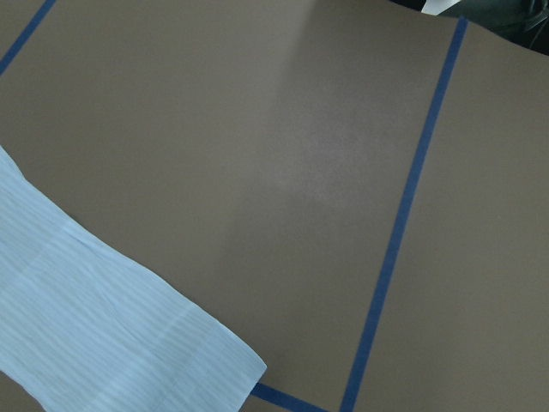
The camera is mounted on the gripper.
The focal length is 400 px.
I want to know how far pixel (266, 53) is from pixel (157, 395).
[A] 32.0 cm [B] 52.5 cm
A
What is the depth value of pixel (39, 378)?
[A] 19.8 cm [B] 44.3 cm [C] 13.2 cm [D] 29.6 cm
D
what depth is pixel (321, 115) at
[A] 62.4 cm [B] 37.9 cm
B
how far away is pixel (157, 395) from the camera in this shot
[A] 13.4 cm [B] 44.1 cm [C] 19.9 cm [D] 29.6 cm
D
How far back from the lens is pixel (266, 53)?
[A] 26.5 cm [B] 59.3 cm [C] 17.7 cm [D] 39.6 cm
D
